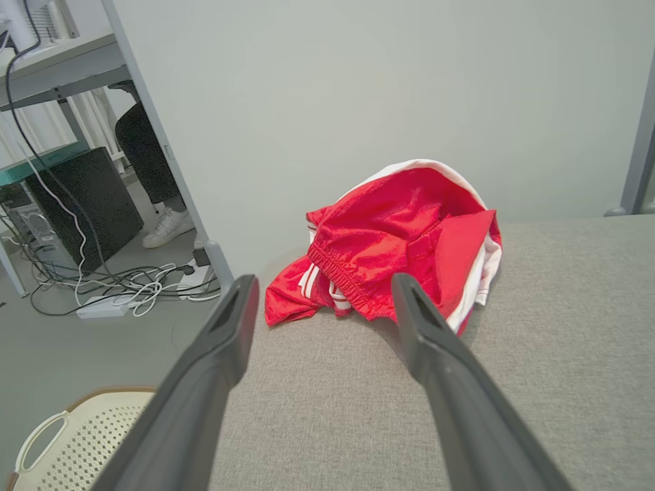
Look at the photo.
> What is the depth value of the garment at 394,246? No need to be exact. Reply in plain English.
Roughly 33 cm from the viewpoint.
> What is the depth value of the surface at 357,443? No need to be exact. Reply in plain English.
Roughly 23 cm from the viewpoint.
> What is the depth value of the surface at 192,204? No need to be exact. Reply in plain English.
Roughly 84 cm from the viewpoint.
